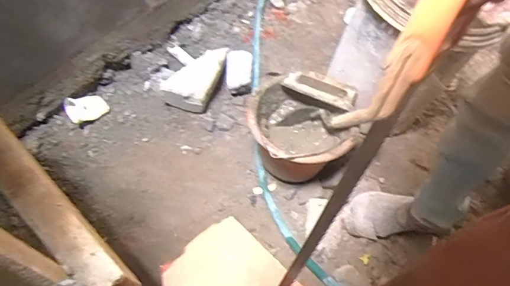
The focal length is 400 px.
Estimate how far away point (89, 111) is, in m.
1.02
